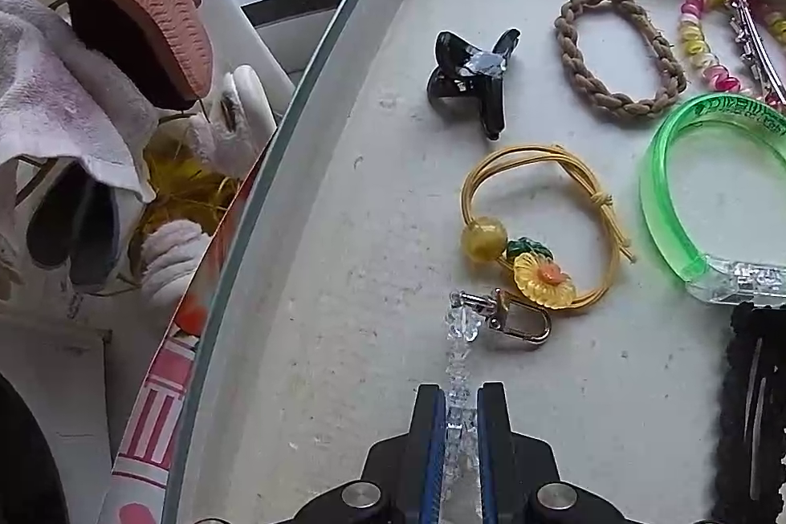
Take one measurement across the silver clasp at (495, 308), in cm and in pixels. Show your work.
Actual size ≈ 2.9 cm
Edges: (461, 291), (548, 334)
Size in the image = sqrt((548 - 461)^2 + (334 - 291)^2) = 97 px
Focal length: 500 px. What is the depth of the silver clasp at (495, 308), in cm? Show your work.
Depth = focal length * actual size / size in the image = 500 * 2.9 / 97 = 14.9 cm
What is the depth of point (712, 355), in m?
0.14
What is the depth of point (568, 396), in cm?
14.1
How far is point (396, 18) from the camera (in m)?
0.18
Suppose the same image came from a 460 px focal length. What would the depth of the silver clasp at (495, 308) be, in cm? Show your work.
Depth = focal length * actual size / size in the image = 460 * 2.9 / 97 = 13.8 cm
